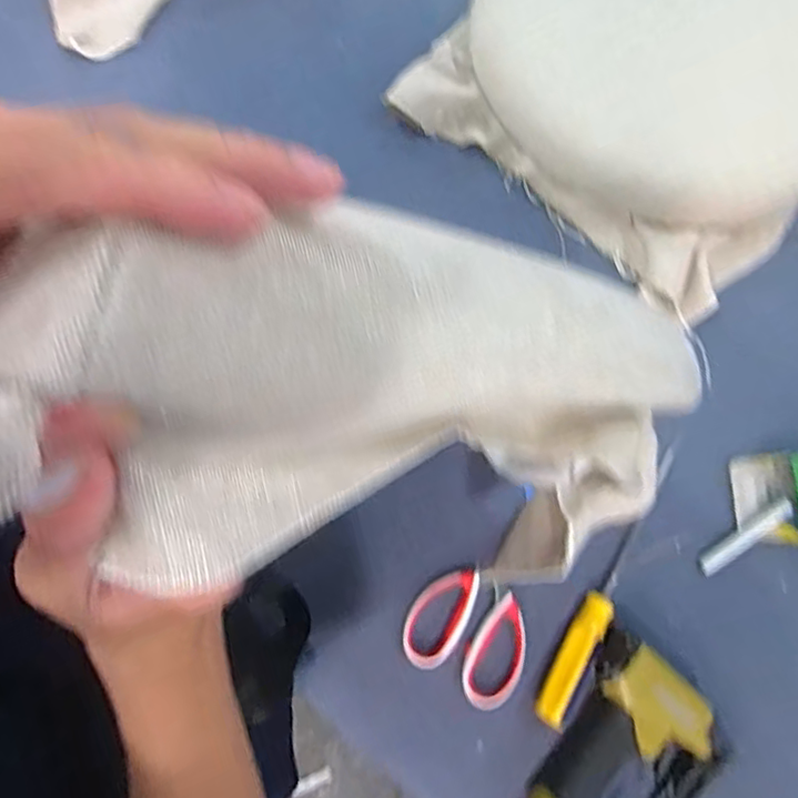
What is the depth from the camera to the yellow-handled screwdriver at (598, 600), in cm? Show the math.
Edges: (673, 449), (541, 723)
Real span parallel to the image plane ≈ 28.1 cm
Apparent span = √((673 − 541)² + (723 − 449)²) = 304 px
Focal length ≈ 640 px
Distance = focal length × real span / apparent span = 640 × 28.1 / 304 = 59.2 cm
